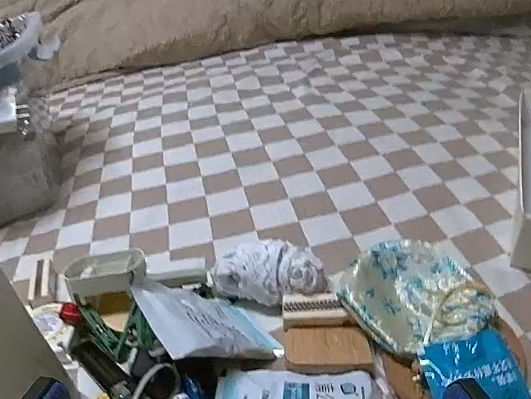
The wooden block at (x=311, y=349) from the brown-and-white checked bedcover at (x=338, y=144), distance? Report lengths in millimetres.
roughly 294 millimetres
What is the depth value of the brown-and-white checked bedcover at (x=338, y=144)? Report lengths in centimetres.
roughly 49.1 centimetres
